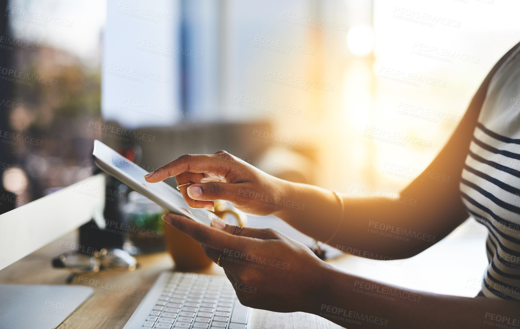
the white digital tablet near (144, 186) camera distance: 47.9 centimeters
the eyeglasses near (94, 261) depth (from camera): 66.0 centimeters
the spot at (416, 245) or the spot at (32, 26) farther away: The spot at (416, 245)
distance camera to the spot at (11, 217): 51.6 centimeters
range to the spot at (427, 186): 70.1 centimeters
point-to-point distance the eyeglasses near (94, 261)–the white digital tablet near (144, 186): 24.8 centimeters
